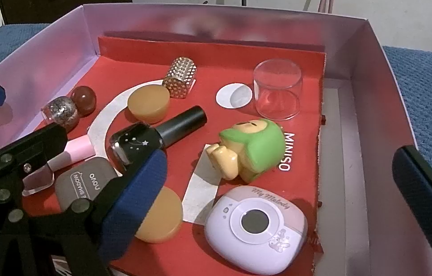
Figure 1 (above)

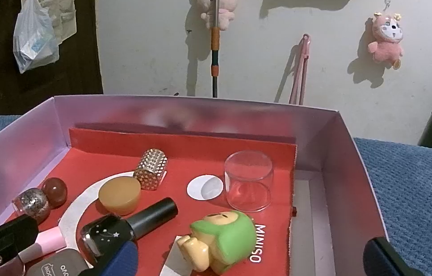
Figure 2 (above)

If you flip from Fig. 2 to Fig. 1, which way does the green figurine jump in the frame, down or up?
up
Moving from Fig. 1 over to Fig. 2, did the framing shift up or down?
up
